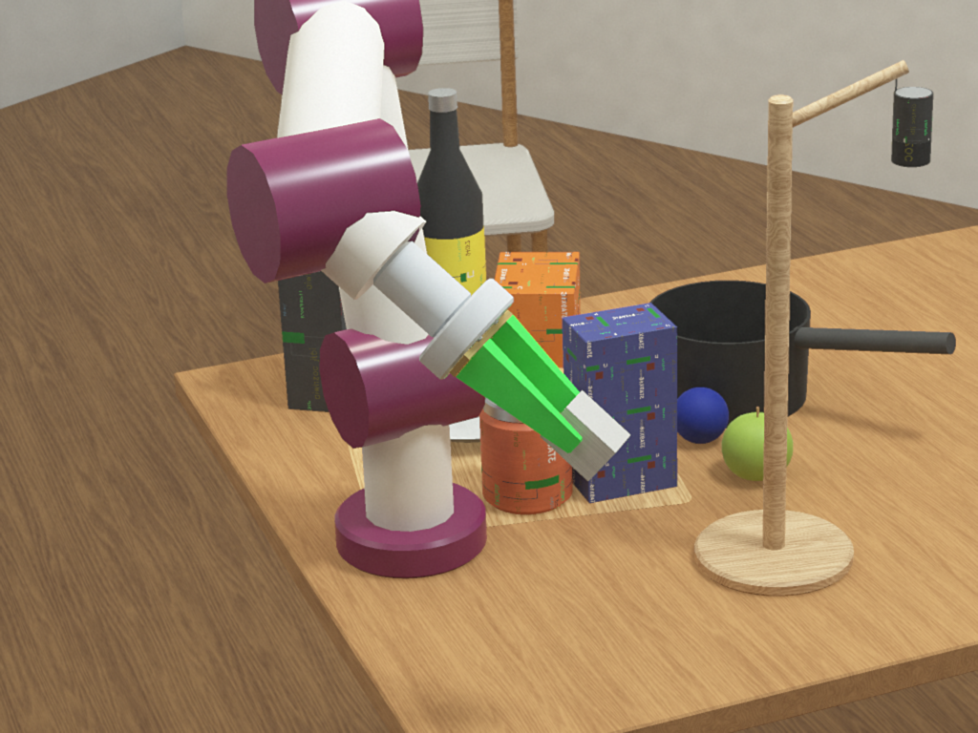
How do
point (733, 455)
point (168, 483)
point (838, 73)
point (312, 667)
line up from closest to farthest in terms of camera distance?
point (733, 455) → point (312, 667) → point (168, 483) → point (838, 73)

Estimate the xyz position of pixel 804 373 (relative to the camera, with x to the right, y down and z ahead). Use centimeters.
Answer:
(32.5, 0.7, 237.5)

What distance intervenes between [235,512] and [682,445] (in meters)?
1.84

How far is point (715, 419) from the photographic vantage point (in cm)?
228.6

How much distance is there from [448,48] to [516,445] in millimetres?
2221

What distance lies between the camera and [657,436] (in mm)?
2203

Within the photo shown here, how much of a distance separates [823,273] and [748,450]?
0.57 m

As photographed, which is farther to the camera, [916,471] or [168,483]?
[168,483]

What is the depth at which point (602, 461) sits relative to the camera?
69.11 inches

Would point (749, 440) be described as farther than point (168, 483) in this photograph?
No

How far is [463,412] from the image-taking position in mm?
2068

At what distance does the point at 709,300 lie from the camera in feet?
8.09

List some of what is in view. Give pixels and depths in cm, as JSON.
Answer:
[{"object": "box", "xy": [630, 392], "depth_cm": 217.4}, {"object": "pot", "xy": [745, 322], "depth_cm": 247.1}]

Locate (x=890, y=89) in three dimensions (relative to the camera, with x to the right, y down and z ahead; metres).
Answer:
(0.922, -0.637, 5.291)

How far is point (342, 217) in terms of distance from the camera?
1.73 m

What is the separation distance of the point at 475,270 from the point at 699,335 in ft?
0.82

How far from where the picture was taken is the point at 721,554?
2080 millimetres

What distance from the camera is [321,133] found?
176.0 cm
